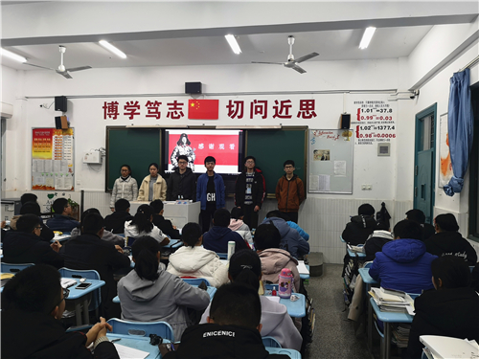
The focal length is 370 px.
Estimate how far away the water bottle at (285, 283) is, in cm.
272.0
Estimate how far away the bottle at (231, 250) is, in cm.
342.3
